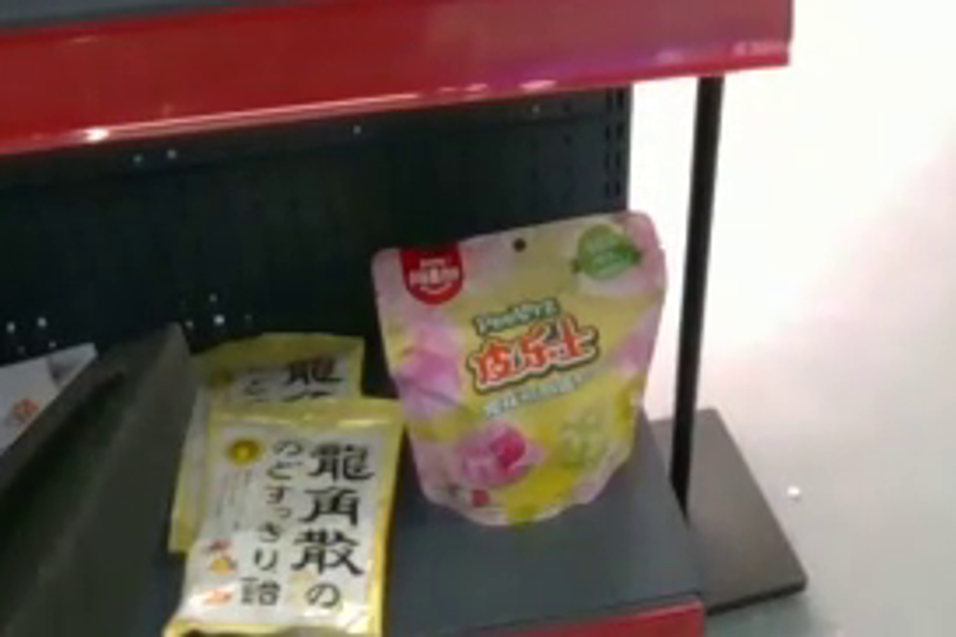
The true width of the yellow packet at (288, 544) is 4.7 in.
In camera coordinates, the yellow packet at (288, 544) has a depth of 28.8 in.
